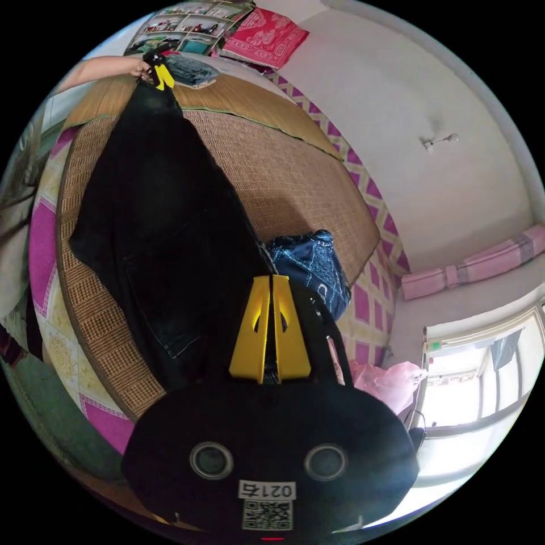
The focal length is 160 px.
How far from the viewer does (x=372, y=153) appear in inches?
79.38

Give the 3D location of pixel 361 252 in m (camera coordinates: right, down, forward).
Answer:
(0.929, -0.266, 1.564)

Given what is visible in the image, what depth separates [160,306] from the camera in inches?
13.74

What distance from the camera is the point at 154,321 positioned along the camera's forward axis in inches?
13.30

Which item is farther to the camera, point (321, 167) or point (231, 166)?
point (321, 167)

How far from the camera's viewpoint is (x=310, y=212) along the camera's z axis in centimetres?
106.2

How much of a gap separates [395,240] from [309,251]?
2810mm

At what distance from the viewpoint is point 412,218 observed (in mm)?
2098

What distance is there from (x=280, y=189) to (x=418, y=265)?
306.3 centimetres

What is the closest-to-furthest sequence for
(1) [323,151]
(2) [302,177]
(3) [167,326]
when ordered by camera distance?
(3) [167,326] < (2) [302,177] < (1) [323,151]

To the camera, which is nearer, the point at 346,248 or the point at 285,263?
the point at 285,263

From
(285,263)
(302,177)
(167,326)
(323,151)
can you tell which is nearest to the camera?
(167,326)

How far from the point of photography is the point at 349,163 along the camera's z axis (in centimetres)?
235.9

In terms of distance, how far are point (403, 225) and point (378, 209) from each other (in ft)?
1.81

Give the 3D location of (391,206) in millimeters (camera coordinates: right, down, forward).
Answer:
(2096, -1256, 2271)

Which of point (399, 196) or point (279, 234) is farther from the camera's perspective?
point (399, 196)

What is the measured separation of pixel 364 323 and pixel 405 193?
8.155ft

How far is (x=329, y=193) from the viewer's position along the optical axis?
142.7 cm

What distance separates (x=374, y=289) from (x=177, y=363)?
74.38 inches

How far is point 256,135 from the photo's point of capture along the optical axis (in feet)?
3.02

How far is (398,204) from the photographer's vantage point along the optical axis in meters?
2.16

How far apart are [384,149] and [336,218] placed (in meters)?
2.18

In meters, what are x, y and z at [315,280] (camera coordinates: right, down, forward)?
(0.179, 0.012, 0.688)
